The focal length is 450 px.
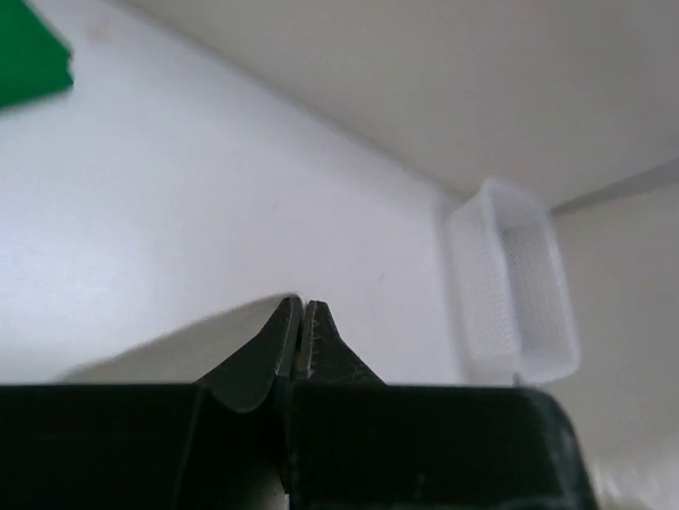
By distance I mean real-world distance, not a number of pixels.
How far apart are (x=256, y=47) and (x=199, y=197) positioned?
22.4 cm

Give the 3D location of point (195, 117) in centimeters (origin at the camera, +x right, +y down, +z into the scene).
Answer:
(-16.8, -16.0, 51.4)

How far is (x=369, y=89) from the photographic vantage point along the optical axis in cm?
62.8

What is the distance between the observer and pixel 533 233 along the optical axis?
94.7 cm

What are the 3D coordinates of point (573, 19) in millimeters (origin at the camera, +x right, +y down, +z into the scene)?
(274, -274, 531)

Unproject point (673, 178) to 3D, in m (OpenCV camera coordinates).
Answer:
(0.598, -0.137, 0.817)

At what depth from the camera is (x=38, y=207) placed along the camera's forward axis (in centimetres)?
37.7

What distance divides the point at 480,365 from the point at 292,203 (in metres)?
0.440

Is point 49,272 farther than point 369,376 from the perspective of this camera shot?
Yes

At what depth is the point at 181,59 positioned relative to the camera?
0.522 meters

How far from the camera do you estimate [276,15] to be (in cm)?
53.1

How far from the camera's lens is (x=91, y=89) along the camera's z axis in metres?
0.437

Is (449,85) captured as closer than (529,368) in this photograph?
Yes

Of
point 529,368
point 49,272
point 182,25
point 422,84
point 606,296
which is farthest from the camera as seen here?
point 606,296

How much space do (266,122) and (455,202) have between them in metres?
0.447

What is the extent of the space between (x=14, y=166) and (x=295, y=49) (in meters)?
0.355

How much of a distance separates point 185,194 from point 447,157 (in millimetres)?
466

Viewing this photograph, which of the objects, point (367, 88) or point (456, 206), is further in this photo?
point (456, 206)

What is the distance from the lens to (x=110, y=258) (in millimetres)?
410

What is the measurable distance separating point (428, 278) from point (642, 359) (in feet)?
1.365

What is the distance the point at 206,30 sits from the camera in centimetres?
54.2

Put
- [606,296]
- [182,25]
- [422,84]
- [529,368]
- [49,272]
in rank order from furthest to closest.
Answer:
1. [606,296]
2. [529,368]
3. [422,84]
4. [182,25]
5. [49,272]

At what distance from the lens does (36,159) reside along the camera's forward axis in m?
0.386
